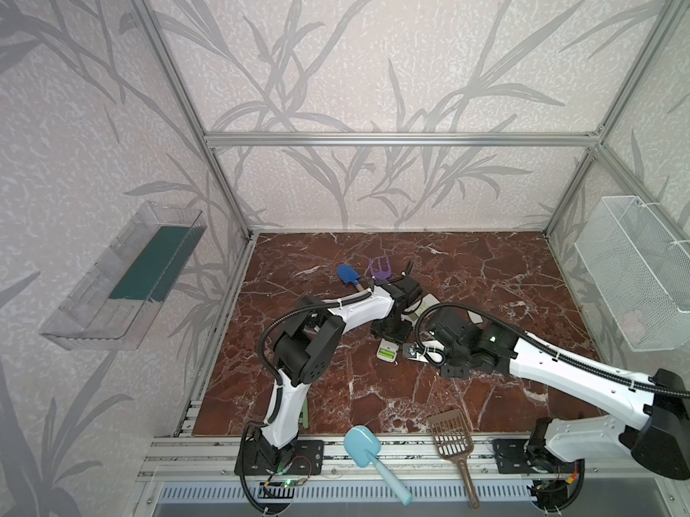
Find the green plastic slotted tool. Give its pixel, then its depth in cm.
(305, 420), 81.0 cm
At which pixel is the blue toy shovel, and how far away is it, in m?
(348, 275), 1.111 m
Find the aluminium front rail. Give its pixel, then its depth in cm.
(189, 457), 77.3 cm
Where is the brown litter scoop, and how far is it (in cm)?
(451, 433), 79.3 cm
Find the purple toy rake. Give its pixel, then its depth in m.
(380, 274), 1.118 m
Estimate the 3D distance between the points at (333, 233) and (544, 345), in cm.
90.3
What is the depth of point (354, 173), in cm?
110.0
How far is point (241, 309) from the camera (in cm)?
102.9
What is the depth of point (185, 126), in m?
0.912
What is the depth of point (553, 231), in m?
1.253
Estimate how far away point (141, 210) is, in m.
0.776
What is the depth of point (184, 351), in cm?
91.4
